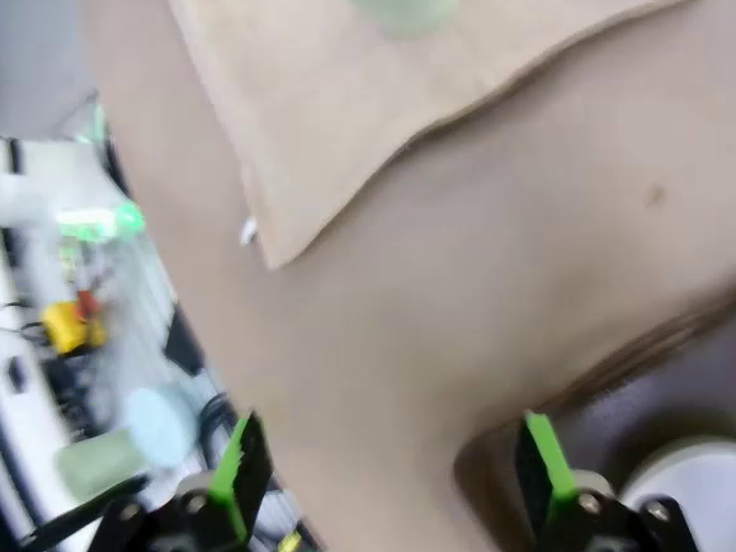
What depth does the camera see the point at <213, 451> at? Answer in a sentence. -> Relative to the camera, the point at <213, 451> sits at a depth of 57.4 centimeters.
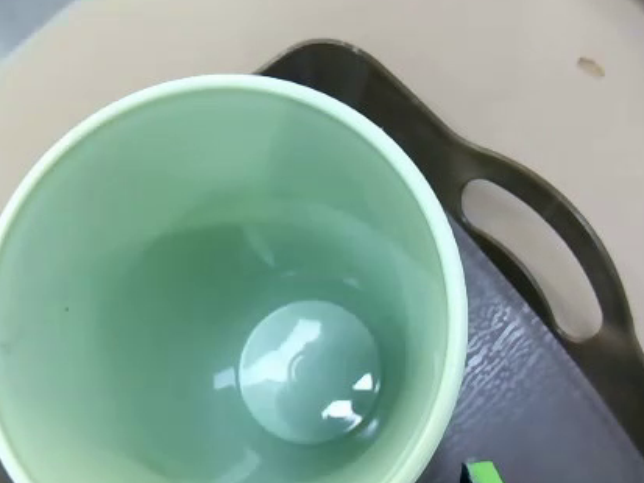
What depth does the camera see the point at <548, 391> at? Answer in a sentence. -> Relative to the camera, the point at <548, 391> sits at a depth of 22.6 centimeters.
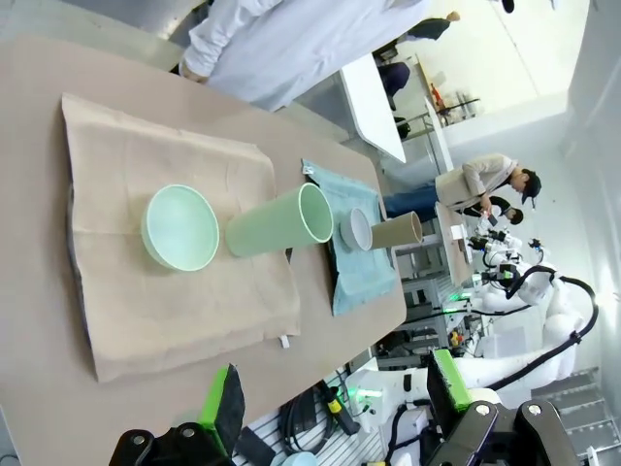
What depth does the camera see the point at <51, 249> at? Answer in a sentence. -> Relative to the camera, the point at <51, 249> sits at a depth of 32.3 centimeters.
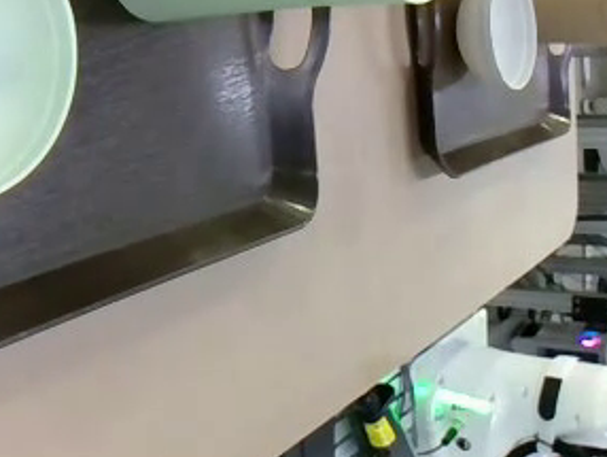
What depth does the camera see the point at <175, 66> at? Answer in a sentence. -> Relative to the camera, the point at <175, 66> sits at a depth of 42.7 centimeters.
